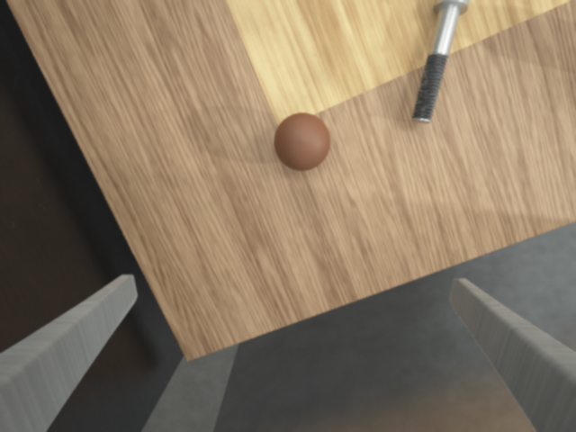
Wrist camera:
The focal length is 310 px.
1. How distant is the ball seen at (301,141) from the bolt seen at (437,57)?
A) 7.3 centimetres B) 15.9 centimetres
B
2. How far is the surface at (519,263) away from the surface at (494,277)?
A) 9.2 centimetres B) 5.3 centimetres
B
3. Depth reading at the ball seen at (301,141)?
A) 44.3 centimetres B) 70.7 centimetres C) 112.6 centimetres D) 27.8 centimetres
D
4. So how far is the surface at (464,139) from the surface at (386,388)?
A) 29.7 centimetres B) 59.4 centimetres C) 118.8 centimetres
A
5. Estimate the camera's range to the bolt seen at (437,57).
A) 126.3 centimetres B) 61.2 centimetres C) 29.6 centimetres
C
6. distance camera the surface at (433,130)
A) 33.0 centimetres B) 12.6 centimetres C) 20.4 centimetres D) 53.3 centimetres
A
